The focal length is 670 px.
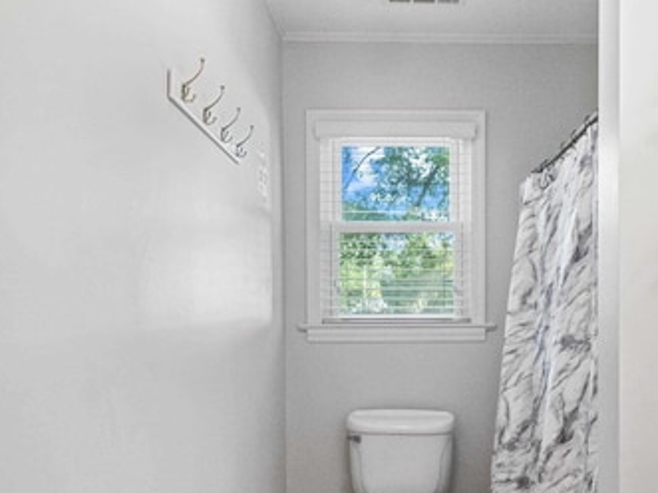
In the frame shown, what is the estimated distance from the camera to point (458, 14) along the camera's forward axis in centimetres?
287

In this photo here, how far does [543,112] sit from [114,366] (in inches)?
95.5

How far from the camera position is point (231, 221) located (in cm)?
207

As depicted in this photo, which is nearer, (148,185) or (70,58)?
(70,58)

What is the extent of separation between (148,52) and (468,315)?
1.98m

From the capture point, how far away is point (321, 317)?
10.00 feet

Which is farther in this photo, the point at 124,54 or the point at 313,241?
the point at 313,241

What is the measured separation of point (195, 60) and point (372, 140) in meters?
1.46

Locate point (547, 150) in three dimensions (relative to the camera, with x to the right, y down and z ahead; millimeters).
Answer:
(997, -431, 3032)

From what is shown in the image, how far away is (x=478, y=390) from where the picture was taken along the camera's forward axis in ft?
9.67

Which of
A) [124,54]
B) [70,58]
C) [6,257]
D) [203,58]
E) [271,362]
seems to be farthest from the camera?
[271,362]

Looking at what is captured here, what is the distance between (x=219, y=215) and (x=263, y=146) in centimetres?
76

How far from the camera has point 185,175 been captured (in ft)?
5.36

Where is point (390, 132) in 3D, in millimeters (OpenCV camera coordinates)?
(287, -501, 3082)

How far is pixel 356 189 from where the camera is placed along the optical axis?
10.2ft

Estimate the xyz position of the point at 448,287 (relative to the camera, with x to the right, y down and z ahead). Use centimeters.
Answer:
(55, 19, 303)

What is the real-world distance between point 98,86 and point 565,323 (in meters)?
1.56

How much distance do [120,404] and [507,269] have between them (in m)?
2.16

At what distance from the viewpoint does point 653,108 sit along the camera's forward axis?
4.73ft

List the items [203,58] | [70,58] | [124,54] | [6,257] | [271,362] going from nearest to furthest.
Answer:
1. [6,257]
2. [70,58]
3. [124,54]
4. [203,58]
5. [271,362]

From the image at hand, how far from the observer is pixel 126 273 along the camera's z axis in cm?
125

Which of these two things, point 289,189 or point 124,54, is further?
point 289,189

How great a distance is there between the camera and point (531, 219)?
2652 mm
